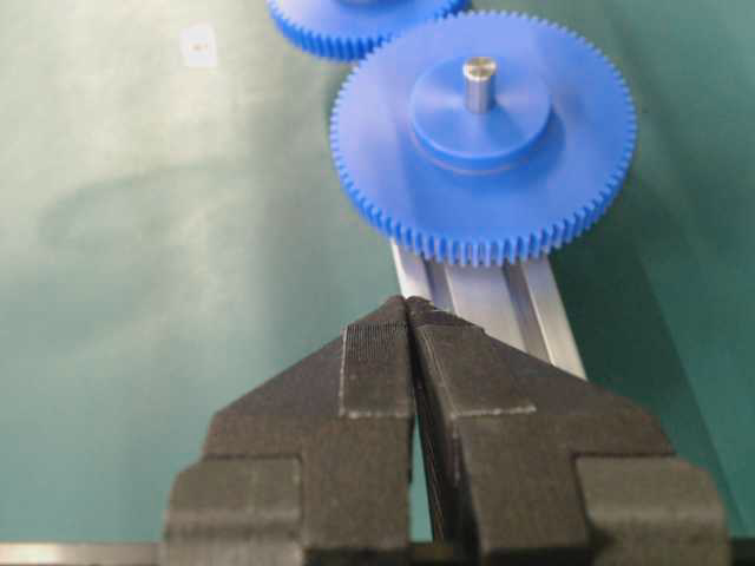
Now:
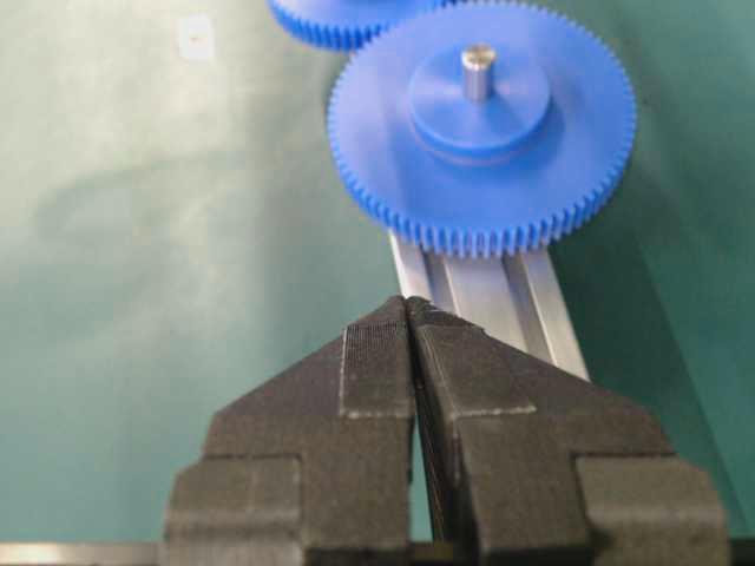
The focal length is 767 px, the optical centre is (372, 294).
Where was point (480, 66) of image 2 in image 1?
[481, 78]
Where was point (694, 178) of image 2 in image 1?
[693, 187]
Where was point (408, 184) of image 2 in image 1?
[410, 194]
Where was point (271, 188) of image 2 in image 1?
[274, 196]
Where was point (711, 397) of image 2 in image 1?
[711, 405]
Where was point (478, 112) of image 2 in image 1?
[479, 122]
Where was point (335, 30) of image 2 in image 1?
[337, 40]
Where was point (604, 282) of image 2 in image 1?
[604, 290]
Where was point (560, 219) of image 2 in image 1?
[561, 229]
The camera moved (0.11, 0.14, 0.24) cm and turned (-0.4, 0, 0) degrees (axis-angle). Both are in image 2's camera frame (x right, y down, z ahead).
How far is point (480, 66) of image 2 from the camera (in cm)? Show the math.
In image 1: (481, 78)
Lens distortion: small
Corrected for the turn = (481, 78) rotated by (0.4, 0, 0) degrees = (481, 72)
Shift in y = 72 - 66 = 6 px, too small to triangulate
Depth by eye ≈ 27.3 cm
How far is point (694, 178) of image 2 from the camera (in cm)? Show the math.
In image 1: (693, 187)
Lens distortion: small
Corrected for the turn = (693, 187) rotated by (0.4, 0, 0) degrees = (693, 182)
Shift in y = 182 - 178 = 4 px, too small to triangulate
Depth by eye ≈ 34.0 cm
